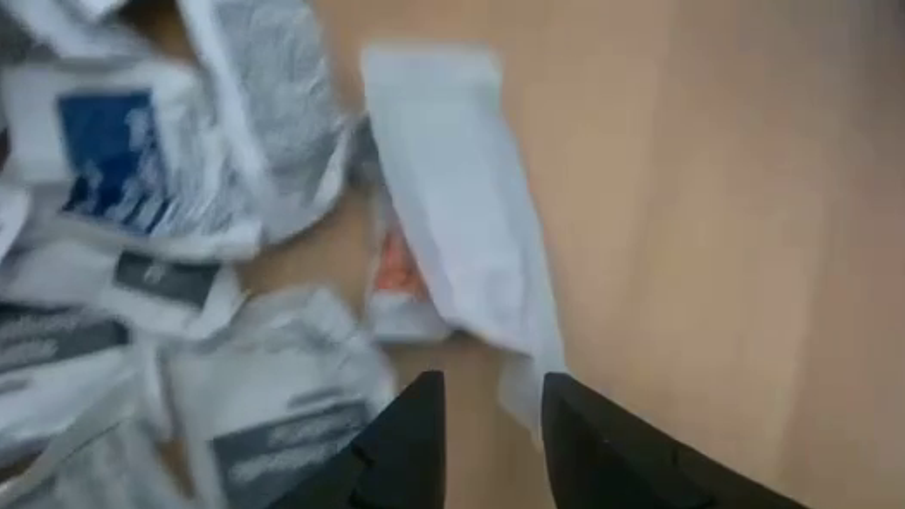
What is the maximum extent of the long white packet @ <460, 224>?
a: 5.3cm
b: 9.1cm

b

